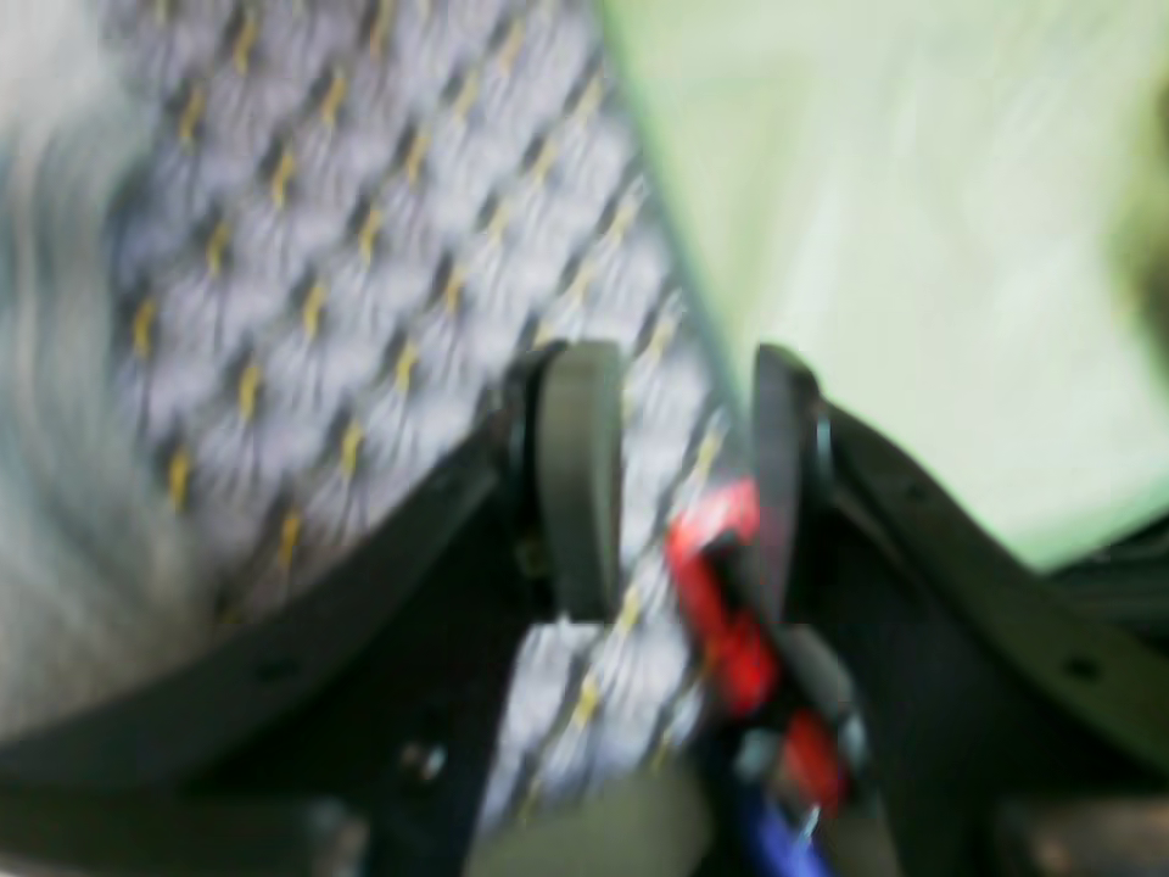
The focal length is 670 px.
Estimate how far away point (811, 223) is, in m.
0.250
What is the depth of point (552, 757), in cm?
17.7
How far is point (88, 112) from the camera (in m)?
0.181
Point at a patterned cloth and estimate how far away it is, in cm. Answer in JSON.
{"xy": [386, 223], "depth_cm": 19.6}
